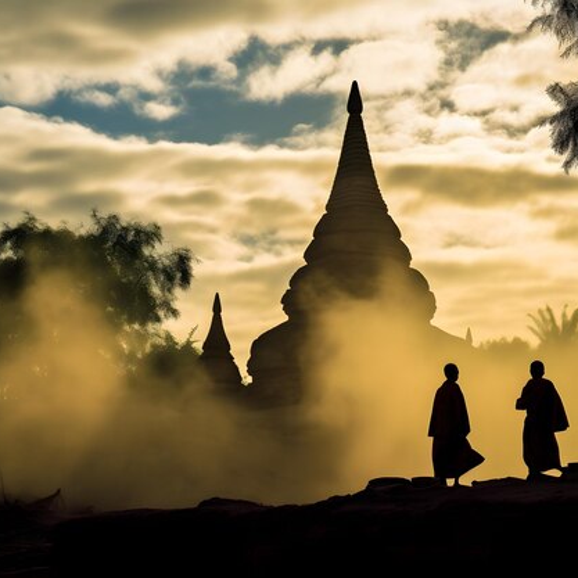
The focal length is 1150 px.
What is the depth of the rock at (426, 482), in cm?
1134.0
